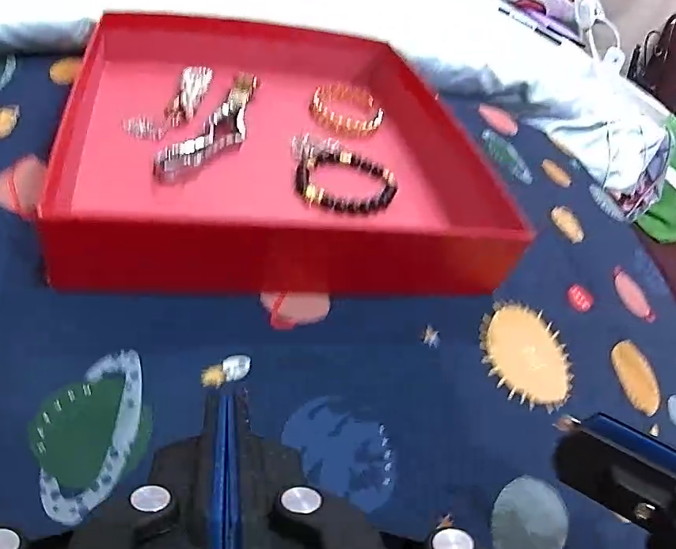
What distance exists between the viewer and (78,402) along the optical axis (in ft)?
0.547

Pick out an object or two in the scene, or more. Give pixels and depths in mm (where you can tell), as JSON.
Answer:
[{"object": "black bead bracelet", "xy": [345, 183]}, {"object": "silver watch", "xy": [198, 151], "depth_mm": 275}, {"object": "red tray", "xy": [275, 256], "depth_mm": 211}, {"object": "gold bangle", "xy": [345, 109]}]

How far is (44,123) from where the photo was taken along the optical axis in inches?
10.53

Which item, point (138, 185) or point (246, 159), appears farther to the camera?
point (246, 159)

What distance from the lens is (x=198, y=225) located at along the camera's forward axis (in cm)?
18.4

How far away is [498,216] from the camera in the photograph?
10.85 inches

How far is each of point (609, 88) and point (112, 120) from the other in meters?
0.774

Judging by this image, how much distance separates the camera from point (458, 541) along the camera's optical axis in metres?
0.070

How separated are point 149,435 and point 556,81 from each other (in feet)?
2.104

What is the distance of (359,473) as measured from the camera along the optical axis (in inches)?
7.48

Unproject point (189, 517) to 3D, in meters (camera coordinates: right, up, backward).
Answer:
(-0.024, -0.043, -0.074)

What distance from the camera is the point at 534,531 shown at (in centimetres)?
19.7

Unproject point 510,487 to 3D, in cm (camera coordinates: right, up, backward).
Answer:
(8.7, -9.9, -20.8)

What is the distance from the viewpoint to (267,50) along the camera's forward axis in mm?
367

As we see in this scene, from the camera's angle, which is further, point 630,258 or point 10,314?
point 630,258

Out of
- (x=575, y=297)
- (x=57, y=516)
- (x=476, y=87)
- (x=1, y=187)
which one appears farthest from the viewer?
(x=476, y=87)

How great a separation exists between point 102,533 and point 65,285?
160 millimetres

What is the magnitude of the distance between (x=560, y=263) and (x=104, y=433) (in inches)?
12.46
